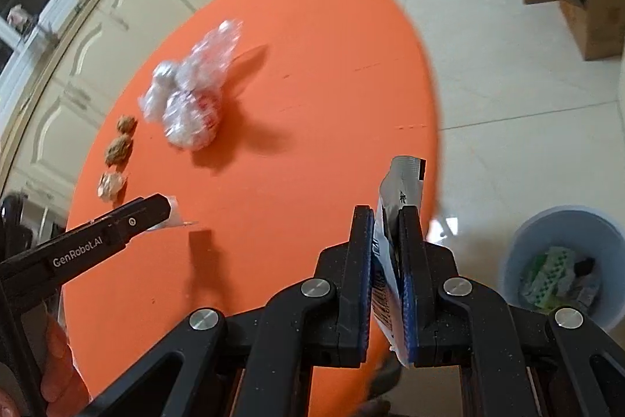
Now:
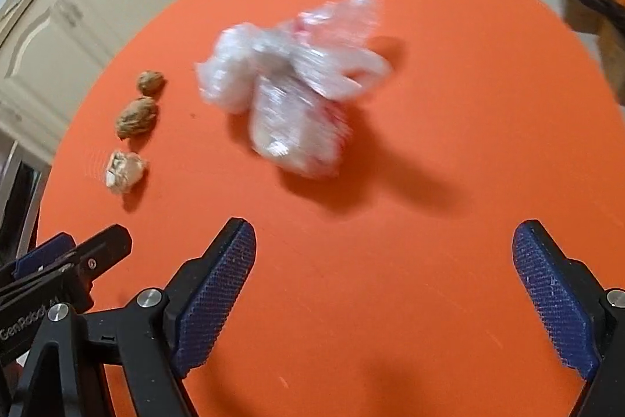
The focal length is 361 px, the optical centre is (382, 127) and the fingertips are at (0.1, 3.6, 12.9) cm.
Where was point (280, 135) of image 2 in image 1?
[172, 125]
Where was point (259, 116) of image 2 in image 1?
[165, 118]
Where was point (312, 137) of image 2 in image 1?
[191, 120]
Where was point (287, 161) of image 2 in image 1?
[184, 143]
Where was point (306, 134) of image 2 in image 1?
[187, 120]
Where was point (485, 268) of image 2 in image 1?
[297, 182]
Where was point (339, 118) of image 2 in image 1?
[208, 105]
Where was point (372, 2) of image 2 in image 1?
[235, 24]
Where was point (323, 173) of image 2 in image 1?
[200, 143]
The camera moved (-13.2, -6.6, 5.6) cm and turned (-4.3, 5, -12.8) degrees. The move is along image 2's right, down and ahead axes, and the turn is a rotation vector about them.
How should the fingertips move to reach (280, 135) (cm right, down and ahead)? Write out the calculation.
Same point in image 1: (172, 125)
Lens distortion: too large to triangulate
Estimated depth: about 19.2 cm
Right of the camera: about -5.6 cm
Down from the camera: about 0.4 cm
From the fingertips = (right, down, depth) - fingertips = (-5.6, 0.4, 19.2) - (0.1, 3.6, 12.9) = (-5.7, -3.2, 6.3) cm
Would the fingertips close on that exact spot? no
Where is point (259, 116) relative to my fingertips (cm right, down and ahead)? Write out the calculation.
Same point in image 1: (165, 118)
Lens distortion: too large to triangulate
Estimated depth: about 20.0 cm
Right of the camera: about -7.1 cm
Down from the camera: about -0.6 cm
From the fingertips = (right, down, depth) - fingertips = (-7.1, -0.6, 20.0) - (0.1, 3.6, 12.9) = (-7.2, -4.2, 7.1) cm
Would the fingertips close on that exact spot? no
